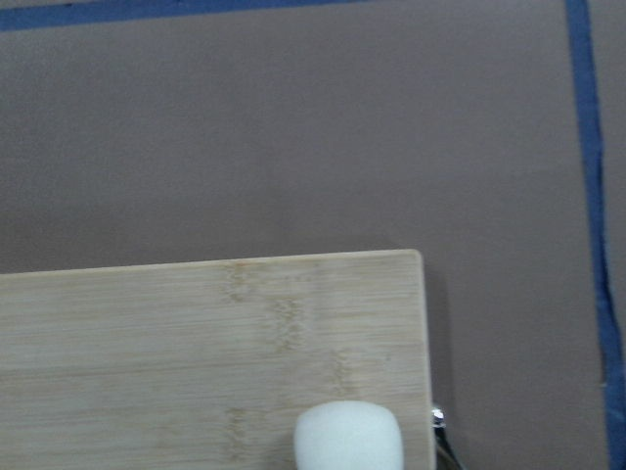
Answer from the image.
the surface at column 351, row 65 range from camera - 19.1 centimetres
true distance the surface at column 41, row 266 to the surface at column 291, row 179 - 10.8 centimetres
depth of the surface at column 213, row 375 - 16.7 centimetres
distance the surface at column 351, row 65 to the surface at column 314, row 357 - 12.0 centimetres
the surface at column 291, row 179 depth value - 18.7 centimetres
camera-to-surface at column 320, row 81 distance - 19.0 centimetres
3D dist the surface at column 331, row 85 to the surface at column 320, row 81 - 0.5 centimetres
